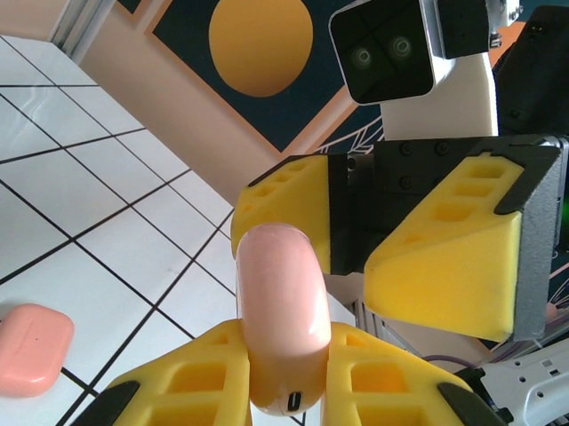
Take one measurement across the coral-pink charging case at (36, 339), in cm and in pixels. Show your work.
Actual span ≈ 5.8 cm
Endpoints: (36, 304), (36, 395)
Span in the image = 395 - 304 = 91 px
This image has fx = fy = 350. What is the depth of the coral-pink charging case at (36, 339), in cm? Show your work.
Distance = focal length · actual span / span in the image = 350 · 5.8 / 91 = 22.3 cm
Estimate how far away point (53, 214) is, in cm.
33.3
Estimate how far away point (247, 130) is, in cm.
64.2
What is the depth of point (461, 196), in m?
0.098
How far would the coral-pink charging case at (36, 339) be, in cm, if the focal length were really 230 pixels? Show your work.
Distance = focal length · actual span / span in the image = 230 · 5.8 / 91 = 14.7 cm
